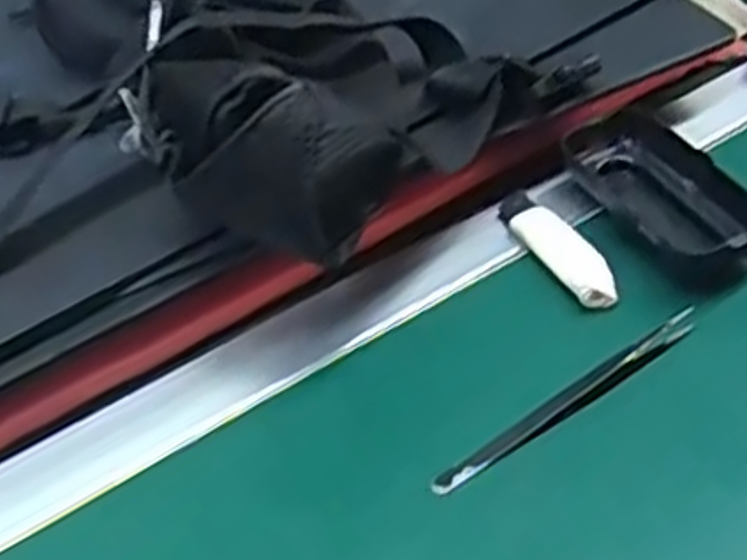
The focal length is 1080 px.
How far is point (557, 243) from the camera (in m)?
0.501
